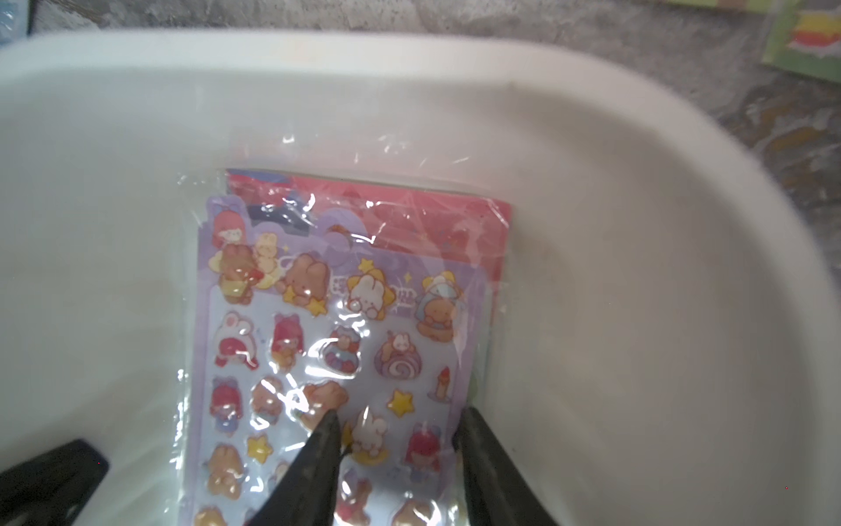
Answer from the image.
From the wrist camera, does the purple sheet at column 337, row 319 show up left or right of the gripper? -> Left.
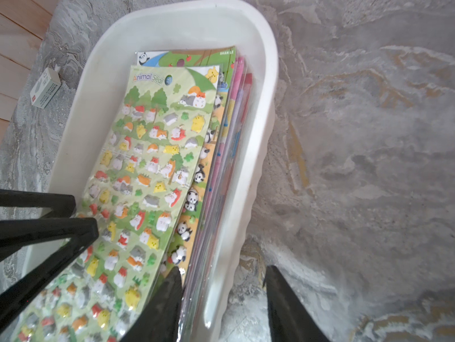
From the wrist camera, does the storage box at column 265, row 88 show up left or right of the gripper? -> Right.
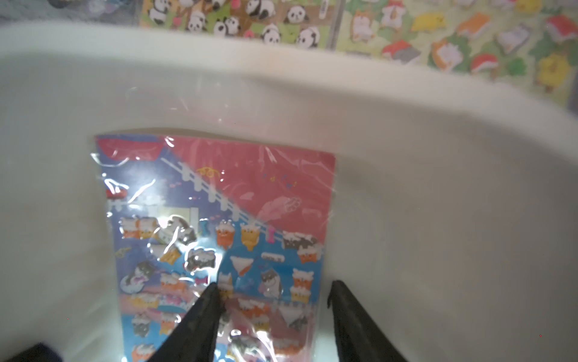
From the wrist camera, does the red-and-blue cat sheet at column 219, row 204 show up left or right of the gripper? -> Left.
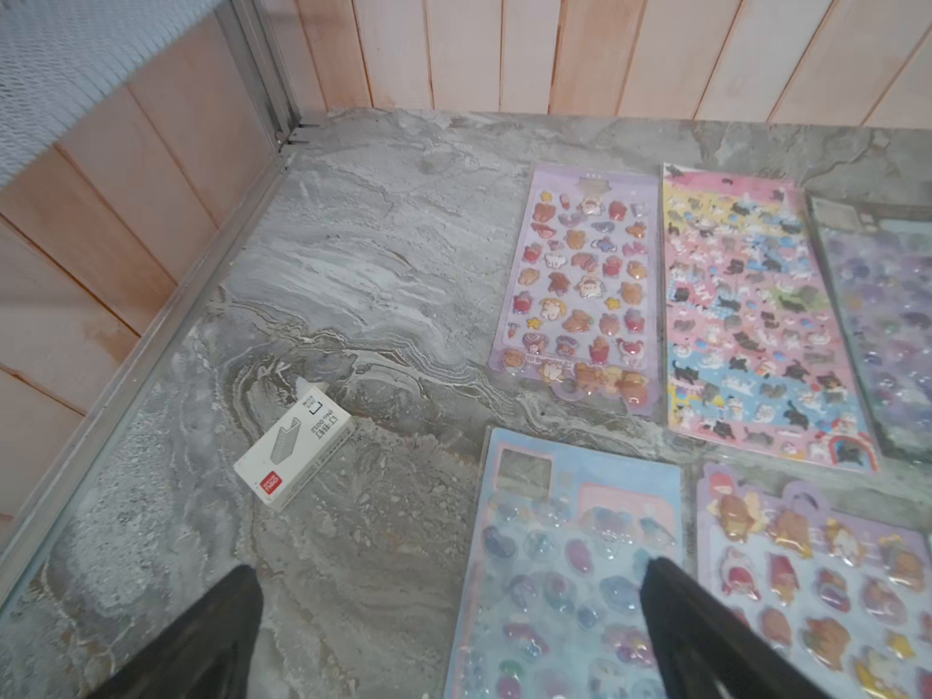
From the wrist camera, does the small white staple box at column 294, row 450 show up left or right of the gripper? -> Left.
